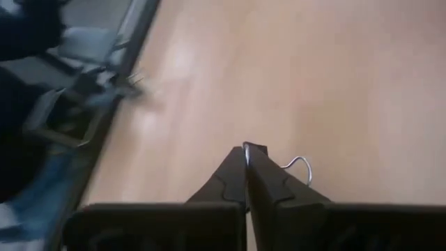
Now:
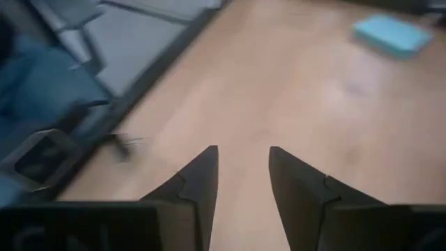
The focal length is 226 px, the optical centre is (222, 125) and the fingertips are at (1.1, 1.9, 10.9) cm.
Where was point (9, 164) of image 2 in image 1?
[44, 124]
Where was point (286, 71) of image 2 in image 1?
out of view
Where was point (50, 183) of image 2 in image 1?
[88, 137]
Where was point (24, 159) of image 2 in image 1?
[53, 118]
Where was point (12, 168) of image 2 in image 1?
[47, 127]
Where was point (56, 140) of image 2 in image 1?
[73, 99]
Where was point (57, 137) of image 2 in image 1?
[73, 97]
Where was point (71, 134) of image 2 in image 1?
[85, 93]
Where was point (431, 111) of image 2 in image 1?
out of view
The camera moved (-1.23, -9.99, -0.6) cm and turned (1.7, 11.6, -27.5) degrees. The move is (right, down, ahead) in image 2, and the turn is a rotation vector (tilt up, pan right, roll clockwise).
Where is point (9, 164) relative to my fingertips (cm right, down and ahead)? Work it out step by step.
In image 1: (44, 124)
Lens distortion: small
Corrected for the turn = (44, 124) rotated by (-1.7, -11.6, 27.5) degrees = (-17, 20)
Parallax in y = 20 - 164 = -144 px
Pixels from centre = 20 - 125 = -105 px
Depth = (focal length * move down - pixels from centre * move ahead) / parallax = (226 * (-9.99) - (-105) * (-0.6)) / (-144) = (-2257.74 - 63) / (-144) = -2320.74 / (-144) = 16.1 cm
Right of the camera: about -15.4 cm
Down from the camera: about 2.8 cm
From the fingertips = (right, down, depth) - fingertips = (-15.4, 2.8, 16.1) - (1.1, 1.9, 10.9) = (-16.5, 0.9, 5.2) cm
Between the fingers? no
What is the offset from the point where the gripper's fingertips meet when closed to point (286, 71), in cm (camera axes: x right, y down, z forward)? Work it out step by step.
In image 1: out of view, so can't triangulate
Depth: about 28.1 cm
Right of the camera = (x - centre x) * depth / focal length = (286 - 222) * 28.1 / 226 = 8.0 cm
Down from the camera = (y - centre y) * depth / focal length = (71 - 125) * 28.1 / 226 = -6.7 cm
From the fingertips = (right, down, depth) - fingertips = (8.0, -6.7, 28.1) - (1.1, 1.9, 10.9) = (6.9, -8.6, 17.2) cm
Between the fingers? no
